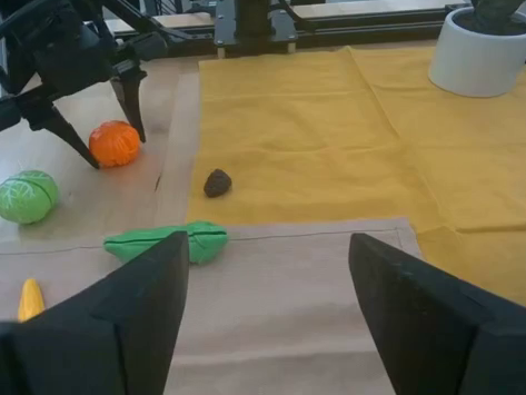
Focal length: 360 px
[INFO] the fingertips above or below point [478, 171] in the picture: below
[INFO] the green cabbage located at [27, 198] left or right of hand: left
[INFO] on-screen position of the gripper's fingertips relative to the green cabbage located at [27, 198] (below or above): below
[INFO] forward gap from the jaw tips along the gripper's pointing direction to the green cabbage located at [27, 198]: 194 millimetres
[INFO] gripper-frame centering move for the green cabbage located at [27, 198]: 193 millimetres left and 58 millimetres down
